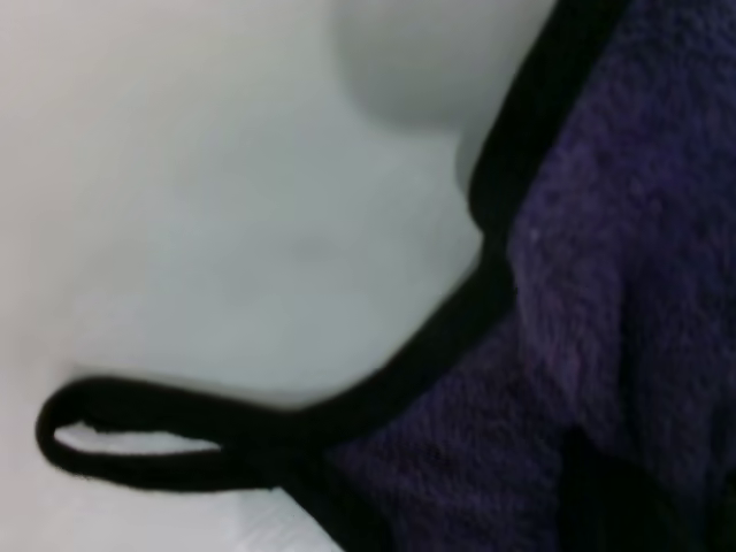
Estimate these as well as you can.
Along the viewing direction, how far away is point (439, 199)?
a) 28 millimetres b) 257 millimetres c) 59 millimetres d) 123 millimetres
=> d) 123 millimetres
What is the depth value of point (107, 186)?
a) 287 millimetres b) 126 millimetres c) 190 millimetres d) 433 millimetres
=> b) 126 millimetres
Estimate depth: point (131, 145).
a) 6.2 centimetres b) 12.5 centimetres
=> b) 12.5 centimetres
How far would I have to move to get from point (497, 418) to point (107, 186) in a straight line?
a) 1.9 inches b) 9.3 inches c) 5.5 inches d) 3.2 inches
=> d) 3.2 inches
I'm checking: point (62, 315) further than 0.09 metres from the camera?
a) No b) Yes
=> b) Yes
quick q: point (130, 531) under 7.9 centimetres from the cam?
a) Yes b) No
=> b) No
